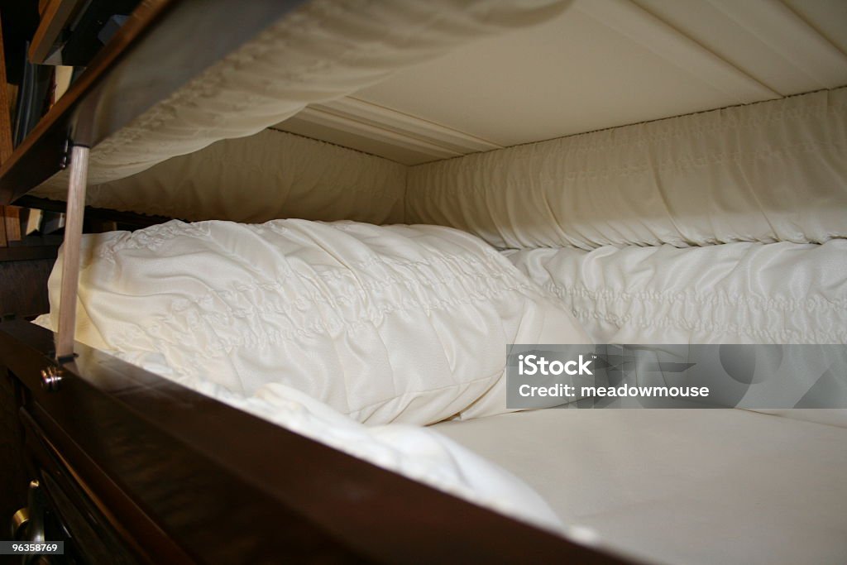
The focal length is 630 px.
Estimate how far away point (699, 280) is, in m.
0.707
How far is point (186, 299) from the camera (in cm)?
50.0
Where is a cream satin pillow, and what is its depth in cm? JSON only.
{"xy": [320, 313], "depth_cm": 55.0}
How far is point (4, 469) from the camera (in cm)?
60.7
